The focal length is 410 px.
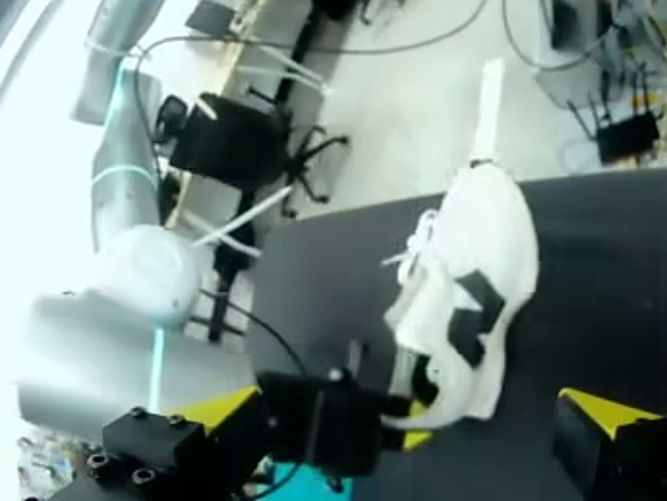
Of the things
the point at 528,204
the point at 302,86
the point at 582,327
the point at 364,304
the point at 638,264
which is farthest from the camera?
the point at 302,86

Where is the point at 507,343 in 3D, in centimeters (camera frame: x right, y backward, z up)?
(19.1, -41.9, -10.6)

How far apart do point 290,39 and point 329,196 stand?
7.088 ft

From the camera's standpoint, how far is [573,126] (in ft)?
3.529

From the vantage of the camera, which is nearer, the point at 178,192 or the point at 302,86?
the point at 178,192

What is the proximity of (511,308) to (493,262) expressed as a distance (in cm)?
6.0

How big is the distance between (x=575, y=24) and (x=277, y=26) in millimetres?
3305

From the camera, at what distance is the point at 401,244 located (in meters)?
0.615

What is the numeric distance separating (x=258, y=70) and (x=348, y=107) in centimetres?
93.1

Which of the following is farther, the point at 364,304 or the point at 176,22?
the point at 176,22

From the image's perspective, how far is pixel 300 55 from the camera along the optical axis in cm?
371.0

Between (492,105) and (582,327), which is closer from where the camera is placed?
(582,327)

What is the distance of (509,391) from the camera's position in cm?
39.9

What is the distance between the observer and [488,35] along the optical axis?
1691 millimetres

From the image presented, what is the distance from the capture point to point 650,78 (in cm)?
82.7

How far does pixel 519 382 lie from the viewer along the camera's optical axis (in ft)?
1.289

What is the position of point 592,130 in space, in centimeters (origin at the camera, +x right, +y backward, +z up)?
(76.3, -100.7, 36.5)

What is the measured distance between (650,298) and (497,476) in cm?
25.3

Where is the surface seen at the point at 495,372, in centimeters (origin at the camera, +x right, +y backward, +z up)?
(16.9, -39.8, -13.2)

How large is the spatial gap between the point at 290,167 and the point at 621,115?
201.6 cm

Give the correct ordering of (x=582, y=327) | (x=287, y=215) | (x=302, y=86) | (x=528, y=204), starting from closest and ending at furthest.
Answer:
(x=582, y=327)
(x=528, y=204)
(x=287, y=215)
(x=302, y=86)

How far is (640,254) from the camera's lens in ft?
1.031

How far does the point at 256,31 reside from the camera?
134.86 inches
